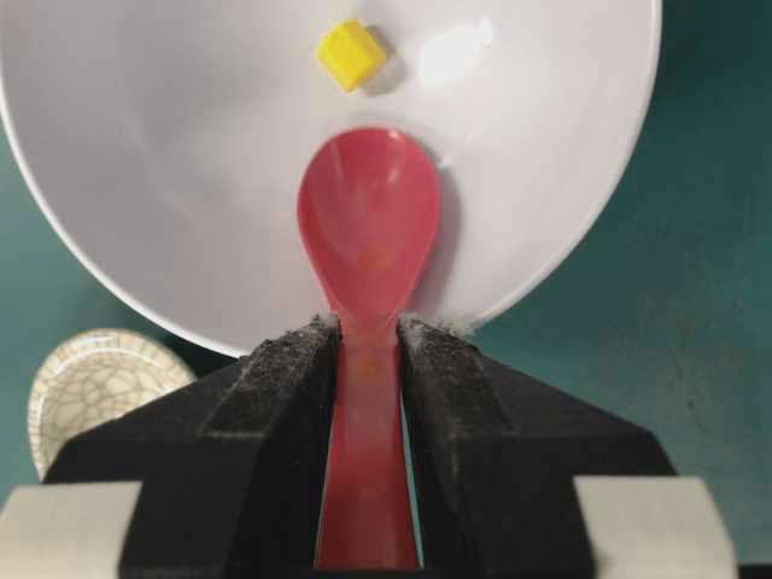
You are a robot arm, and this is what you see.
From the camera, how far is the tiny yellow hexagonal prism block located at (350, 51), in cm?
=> 22.3 cm
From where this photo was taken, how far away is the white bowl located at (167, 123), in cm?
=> 22.8 cm
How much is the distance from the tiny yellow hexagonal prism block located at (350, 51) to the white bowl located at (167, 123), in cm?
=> 5.7 cm
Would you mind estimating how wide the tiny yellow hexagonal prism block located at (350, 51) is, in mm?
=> 16 mm
